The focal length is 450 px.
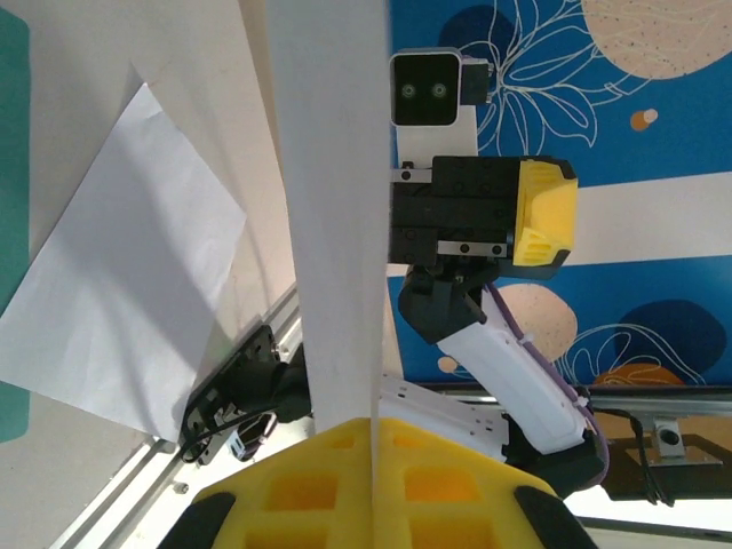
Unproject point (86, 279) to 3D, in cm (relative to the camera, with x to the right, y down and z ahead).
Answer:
(-23.5, 0.5, 37.4)

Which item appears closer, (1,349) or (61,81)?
(1,349)

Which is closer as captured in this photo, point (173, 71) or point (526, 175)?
point (526, 175)

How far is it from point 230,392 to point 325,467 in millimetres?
501

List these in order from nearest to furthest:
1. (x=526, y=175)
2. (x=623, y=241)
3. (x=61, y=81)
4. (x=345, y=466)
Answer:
1. (x=345, y=466)
2. (x=526, y=175)
3. (x=61, y=81)
4. (x=623, y=241)

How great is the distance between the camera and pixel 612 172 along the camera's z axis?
649 millimetres

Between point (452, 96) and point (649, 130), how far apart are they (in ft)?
1.628

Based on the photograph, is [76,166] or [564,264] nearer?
[76,166]

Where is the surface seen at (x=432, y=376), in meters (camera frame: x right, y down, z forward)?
(0.126, 0.196, 0.857)

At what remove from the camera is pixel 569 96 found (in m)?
0.623

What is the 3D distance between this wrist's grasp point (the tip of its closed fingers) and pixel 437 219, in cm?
21.1

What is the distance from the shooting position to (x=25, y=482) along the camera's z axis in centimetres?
31.8

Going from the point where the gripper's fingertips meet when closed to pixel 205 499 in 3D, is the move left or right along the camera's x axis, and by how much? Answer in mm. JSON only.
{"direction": "left", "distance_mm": 24}

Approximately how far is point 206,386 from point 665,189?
2.210 feet

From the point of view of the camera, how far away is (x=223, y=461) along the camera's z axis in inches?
21.28

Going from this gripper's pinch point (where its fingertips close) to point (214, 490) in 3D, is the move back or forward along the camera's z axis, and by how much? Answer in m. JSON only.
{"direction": "back", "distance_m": 0.029}

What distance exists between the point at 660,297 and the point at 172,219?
2.351ft

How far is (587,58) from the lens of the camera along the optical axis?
0.600 m

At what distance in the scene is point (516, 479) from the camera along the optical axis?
0.066 m

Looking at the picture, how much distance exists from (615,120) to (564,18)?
0.154 metres

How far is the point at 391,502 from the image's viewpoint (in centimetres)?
6.0

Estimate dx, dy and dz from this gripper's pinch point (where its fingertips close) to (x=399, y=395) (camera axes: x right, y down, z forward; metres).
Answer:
(0.035, 0.100, 0.406)

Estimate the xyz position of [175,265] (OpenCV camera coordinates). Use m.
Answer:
(-0.203, -0.008, 0.476)

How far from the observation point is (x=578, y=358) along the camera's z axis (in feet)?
2.578

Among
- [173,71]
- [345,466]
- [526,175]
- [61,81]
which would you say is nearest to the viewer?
[345,466]

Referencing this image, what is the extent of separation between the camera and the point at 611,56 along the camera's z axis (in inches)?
23.30

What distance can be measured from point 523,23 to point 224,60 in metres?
0.402
